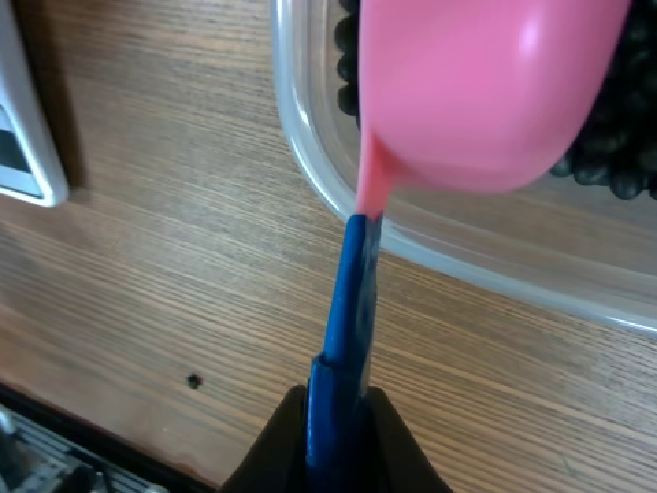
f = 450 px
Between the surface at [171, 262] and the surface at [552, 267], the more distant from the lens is the surface at [171, 262].
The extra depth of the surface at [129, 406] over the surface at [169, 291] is 10 cm.
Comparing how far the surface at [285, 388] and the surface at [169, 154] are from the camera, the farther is the surface at [285, 388].
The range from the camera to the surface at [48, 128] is 24 cm.
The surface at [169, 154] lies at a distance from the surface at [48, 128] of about 8 cm.
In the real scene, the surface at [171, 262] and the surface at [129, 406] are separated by 18 cm, point to point.
